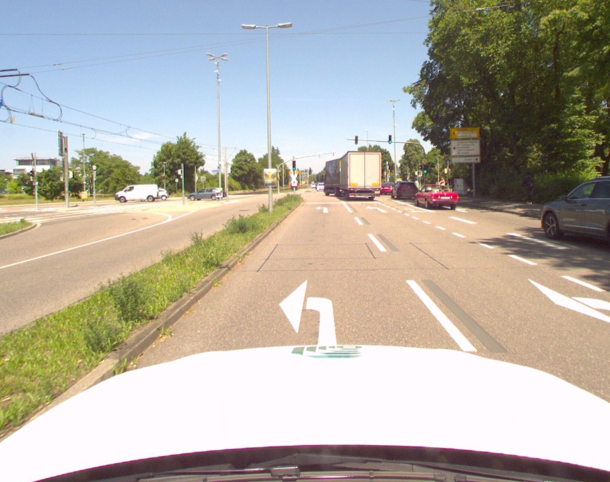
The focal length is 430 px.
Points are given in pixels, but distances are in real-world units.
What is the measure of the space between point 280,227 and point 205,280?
841 centimetres

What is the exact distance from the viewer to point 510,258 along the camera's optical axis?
841 centimetres

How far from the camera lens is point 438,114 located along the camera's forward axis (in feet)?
115

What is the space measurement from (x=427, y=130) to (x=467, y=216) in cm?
2085

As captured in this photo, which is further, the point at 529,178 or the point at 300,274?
the point at 529,178

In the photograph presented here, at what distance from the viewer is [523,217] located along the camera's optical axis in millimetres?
17492

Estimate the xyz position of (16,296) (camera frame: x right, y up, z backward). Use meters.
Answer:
(-4.15, -0.76, -6.60)

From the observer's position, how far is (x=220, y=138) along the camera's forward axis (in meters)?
42.4

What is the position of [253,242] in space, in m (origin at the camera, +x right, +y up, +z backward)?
(-1.24, 0.01, -10.80)

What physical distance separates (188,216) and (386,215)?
9444 mm

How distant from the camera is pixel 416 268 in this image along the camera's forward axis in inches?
300

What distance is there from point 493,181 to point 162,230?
82.4ft

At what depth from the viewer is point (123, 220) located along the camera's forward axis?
2058cm

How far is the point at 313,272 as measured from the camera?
24.7 ft

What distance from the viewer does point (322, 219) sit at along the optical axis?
17.9m

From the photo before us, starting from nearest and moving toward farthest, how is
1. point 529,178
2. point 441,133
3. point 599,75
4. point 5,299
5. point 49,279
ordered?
point 5,299 → point 49,279 → point 599,75 → point 529,178 → point 441,133

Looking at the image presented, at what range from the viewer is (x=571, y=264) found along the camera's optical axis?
778 centimetres

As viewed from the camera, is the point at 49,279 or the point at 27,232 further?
the point at 27,232

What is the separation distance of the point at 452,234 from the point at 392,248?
10.9 ft

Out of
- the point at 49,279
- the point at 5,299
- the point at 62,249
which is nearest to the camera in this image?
the point at 5,299

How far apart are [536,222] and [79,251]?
48.7ft

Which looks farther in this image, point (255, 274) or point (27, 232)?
point (27, 232)

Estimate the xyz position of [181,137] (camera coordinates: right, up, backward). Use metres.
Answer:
(-20.66, 17.25, -71.92)
